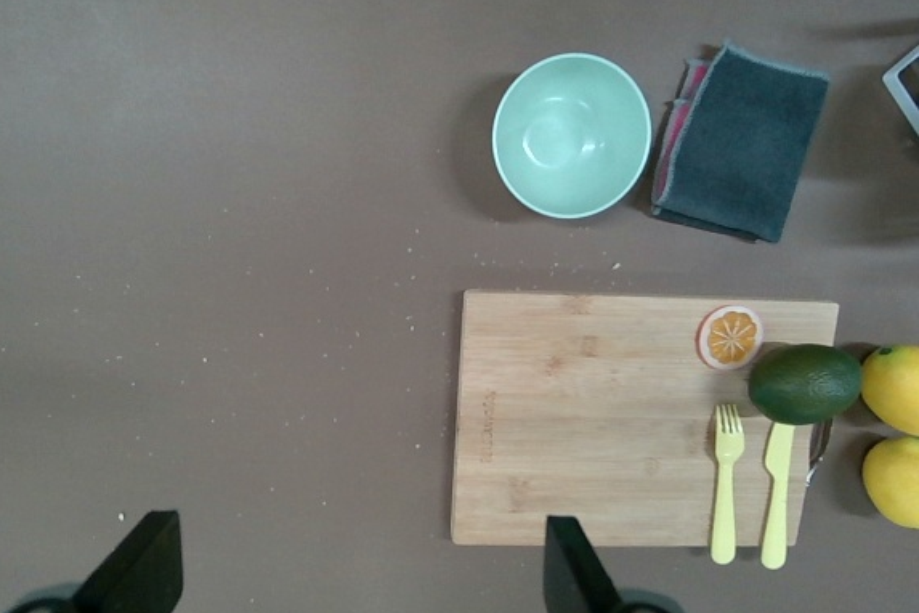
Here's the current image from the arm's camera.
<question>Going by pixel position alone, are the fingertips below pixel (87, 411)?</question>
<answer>Yes.</answer>
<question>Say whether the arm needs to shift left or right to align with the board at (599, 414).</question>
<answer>Right.</answer>
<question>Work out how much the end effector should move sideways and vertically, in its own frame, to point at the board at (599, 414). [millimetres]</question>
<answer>Right: 181 millimetres, then down: 82 millimetres.</answer>
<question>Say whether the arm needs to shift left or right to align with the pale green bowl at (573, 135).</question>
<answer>Right.</answer>
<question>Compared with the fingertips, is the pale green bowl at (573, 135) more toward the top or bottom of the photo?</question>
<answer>Top.</answer>
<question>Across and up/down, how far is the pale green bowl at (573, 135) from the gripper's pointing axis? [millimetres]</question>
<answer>Right: 145 millimetres, then up: 155 millimetres.</answer>
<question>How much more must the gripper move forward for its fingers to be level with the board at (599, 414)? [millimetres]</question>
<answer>375 millimetres.</answer>
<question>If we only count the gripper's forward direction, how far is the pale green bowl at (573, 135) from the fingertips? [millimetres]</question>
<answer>352 millimetres.</answer>
